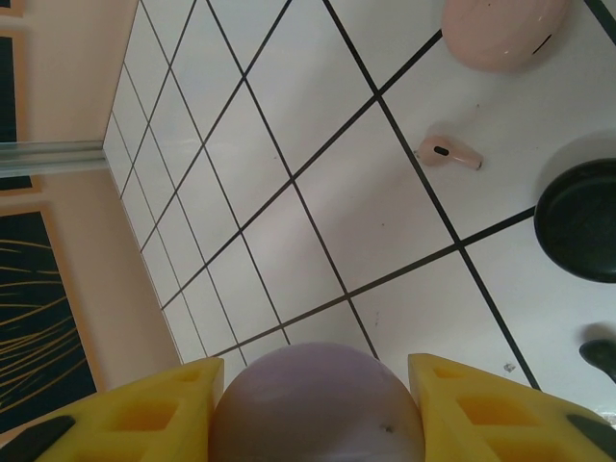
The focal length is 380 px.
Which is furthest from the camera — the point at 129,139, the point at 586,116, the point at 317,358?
the point at 129,139

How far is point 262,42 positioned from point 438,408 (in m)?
0.294

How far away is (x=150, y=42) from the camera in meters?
0.433

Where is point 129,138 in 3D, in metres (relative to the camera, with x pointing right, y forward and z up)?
(-0.258, 0.548, 0.140)

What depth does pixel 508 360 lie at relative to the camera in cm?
20.2

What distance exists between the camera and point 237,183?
1.186 feet

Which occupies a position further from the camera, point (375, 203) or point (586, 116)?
point (375, 203)

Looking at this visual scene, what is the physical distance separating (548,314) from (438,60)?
139mm

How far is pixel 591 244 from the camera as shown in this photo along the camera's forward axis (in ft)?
0.485

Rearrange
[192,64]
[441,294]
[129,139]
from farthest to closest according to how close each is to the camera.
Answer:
[129,139], [192,64], [441,294]

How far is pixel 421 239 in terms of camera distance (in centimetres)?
22.6

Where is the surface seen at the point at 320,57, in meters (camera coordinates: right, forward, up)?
(0.008, 0.254, 0.119)

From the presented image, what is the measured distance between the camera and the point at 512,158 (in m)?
0.180

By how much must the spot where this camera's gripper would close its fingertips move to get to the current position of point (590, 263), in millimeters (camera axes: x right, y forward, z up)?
(110, 57, 23)

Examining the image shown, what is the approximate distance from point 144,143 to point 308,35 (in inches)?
13.18

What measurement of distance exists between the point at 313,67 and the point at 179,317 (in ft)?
1.372

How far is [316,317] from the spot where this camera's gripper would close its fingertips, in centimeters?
22.6

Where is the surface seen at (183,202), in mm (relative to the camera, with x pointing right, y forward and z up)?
(-150, 459, 39)

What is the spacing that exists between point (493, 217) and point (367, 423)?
15.1 centimetres

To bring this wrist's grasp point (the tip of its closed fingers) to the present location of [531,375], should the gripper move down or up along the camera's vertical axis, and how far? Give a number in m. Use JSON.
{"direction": "down", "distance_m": 0.038}

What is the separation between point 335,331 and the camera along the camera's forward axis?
0.302 m

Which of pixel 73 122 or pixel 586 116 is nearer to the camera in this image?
pixel 586 116

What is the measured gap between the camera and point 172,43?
39.6 cm

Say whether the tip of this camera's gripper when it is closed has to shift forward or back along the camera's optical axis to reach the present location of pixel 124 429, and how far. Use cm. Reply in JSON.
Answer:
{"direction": "back", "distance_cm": 2.4}

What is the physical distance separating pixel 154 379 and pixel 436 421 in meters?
0.056

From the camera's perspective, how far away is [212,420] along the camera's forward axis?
0.268ft

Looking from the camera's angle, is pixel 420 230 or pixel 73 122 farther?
pixel 73 122
